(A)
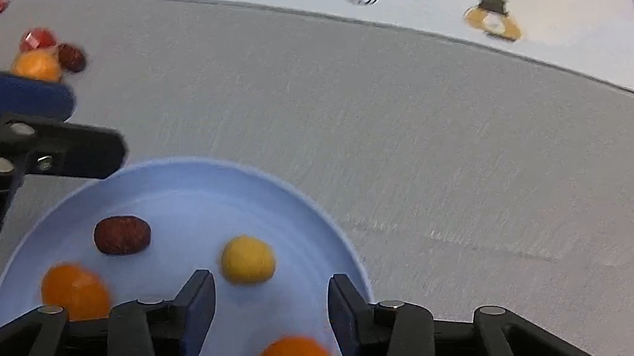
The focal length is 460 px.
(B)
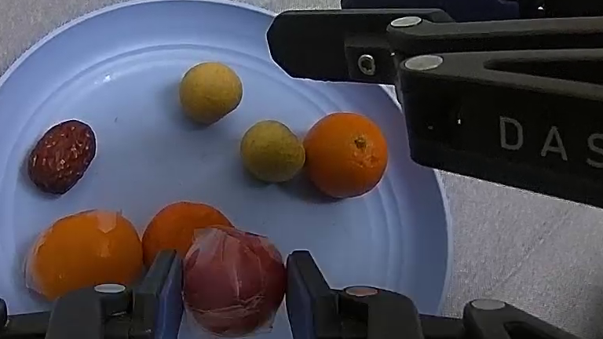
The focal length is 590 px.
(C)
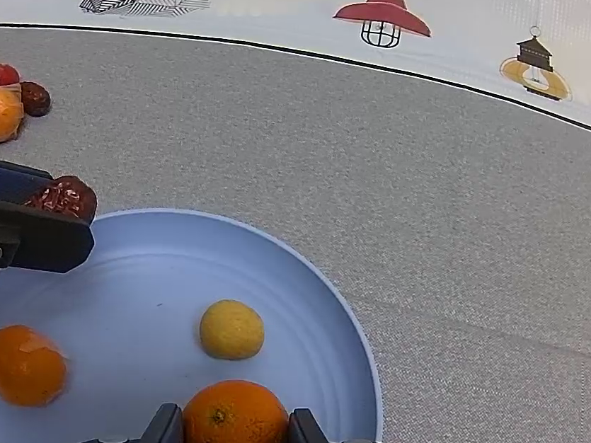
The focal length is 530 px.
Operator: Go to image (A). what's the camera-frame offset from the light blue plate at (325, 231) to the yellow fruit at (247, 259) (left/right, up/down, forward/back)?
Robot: left by 4.1 cm; down by 1.3 cm; back by 0.9 cm
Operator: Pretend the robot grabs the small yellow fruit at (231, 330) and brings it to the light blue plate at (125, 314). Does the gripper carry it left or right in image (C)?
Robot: left
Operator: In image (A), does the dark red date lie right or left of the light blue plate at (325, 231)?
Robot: left
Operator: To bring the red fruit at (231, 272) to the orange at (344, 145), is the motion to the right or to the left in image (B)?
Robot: right
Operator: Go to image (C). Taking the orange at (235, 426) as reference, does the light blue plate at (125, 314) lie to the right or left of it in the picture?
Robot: left
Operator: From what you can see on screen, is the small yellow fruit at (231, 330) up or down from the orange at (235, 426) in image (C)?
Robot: up
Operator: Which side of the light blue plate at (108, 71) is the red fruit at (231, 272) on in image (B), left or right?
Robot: right
